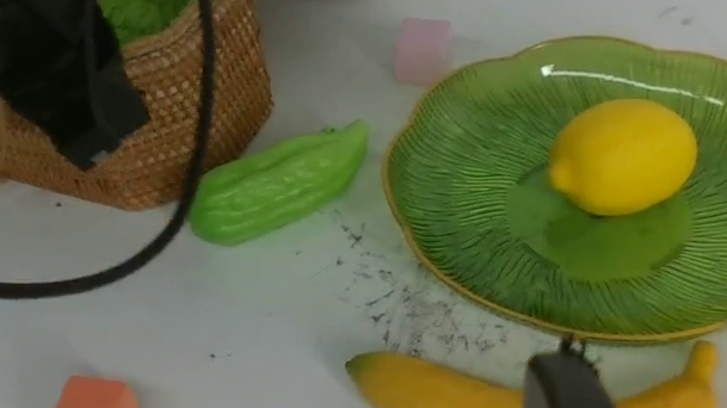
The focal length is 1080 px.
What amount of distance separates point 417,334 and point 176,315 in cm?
14.5

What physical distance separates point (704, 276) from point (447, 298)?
142 millimetres

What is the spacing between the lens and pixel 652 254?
0.649m

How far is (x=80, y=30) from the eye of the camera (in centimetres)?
42.8

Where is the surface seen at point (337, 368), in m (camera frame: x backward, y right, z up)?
(-0.613, -0.015, -0.092)

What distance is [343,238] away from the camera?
2.240 feet

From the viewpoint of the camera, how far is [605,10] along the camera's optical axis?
0.825 metres

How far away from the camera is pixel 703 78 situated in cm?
70.6

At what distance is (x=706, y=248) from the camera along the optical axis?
0.649 metres

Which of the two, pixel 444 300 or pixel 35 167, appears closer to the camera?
pixel 444 300

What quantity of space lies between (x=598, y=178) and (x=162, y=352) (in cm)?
26.9

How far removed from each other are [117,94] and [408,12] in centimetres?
42.1

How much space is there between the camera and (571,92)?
72.7cm

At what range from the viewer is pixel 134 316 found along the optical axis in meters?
0.650

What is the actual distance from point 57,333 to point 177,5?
0.824ft

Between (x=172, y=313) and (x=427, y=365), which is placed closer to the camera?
(x=427, y=365)

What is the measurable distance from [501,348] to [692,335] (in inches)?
3.91

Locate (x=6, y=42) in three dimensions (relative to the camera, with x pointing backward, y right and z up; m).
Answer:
(-0.410, -0.139, 0.063)

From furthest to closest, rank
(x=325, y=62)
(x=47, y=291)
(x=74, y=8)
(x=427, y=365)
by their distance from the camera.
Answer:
(x=325, y=62), (x=47, y=291), (x=427, y=365), (x=74, y=8)

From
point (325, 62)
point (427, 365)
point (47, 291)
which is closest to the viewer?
point (427, 365)

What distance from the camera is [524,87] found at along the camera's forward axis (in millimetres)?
730

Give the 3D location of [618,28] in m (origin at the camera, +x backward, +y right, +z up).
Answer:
(-0.810, 0.184, 0.128)

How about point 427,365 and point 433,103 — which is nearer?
point 427,365
